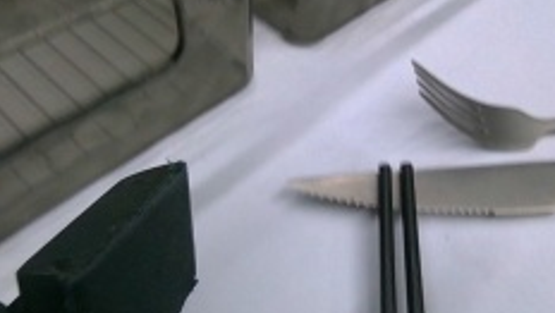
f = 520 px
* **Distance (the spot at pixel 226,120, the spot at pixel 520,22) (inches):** 6.2
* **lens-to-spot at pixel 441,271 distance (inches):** 6.5
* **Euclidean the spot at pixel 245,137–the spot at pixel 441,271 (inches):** 3.4
